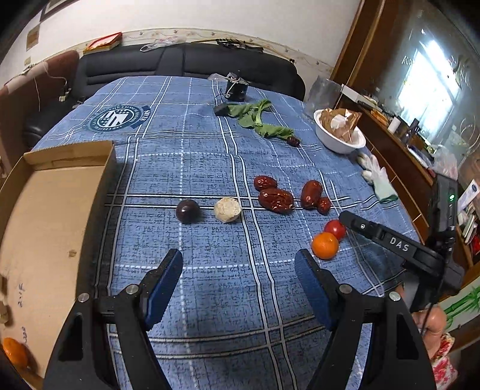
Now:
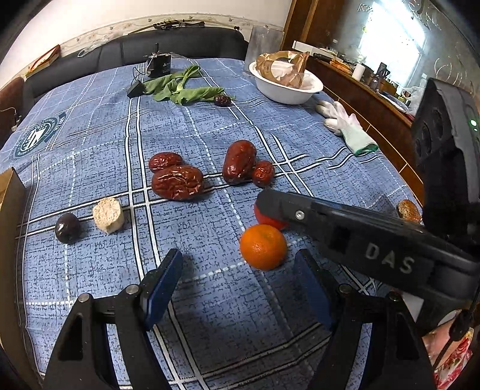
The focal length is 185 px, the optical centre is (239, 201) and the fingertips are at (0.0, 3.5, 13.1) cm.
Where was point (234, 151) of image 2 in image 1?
[310, 187]
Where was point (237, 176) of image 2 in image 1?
[311, 204]
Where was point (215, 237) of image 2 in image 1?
[296, 238]
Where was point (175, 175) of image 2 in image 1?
[279, 195]
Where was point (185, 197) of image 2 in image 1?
[280, 210]
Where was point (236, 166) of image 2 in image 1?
[311, 197]
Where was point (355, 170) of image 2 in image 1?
[378, 213]
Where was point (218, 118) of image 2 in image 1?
[294, 158]
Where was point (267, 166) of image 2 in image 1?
[327, 201]
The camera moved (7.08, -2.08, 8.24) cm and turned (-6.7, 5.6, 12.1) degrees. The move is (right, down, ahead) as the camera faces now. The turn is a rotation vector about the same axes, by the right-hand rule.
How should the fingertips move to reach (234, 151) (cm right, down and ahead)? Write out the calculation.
In image 1: (310, 187)
Lens distortion: too large to triangulate
Estimated depth: about 16.4 cm
Right of the camera: about -0.5 cm
Down from the camera: about -4.6 cm
From the fingertips = (right, down, depth) - fingertips = (-0.5, -4.6, 16.4) - (0.0, 3.5, 13.1) = (-0.5, -8.1, 3.3) cm
Between the fingers? no
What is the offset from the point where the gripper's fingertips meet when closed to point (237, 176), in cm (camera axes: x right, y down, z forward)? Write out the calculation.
In image 1: (311, 204)
Lens distortion: too large to triangulate
Estimated depth: about 15.9 cm
Right of the camera = (x - centre x) * depth / focal length = (237 - 239) * 15.9 / 185 = -0.2 cm
Down from the camera = (y - centre y) * depth / focal length = (176 - 201) * 15.9 / 185 = -2.1 cm
From the fingertips = (right, down, depth) - fingertips = (-0.2, -2.1, 15.9) - (0.0, 3.5, 13.1) = (-0.2, -5.6, 2.8) cm
Between the fingers? no
